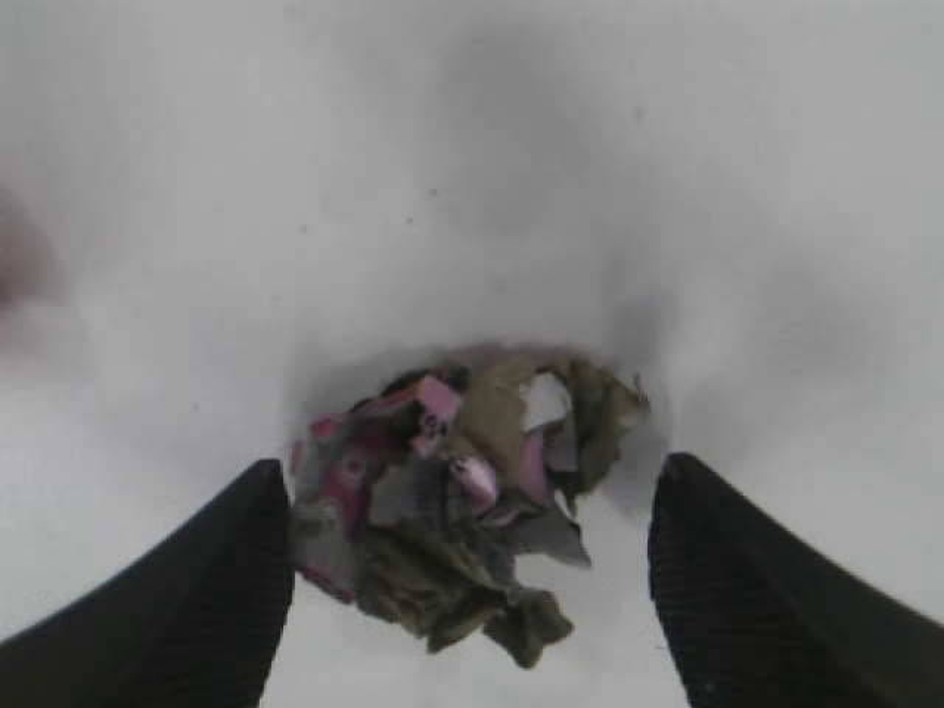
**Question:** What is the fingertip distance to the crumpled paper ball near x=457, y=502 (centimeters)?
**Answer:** Distance is 1.5 cm.

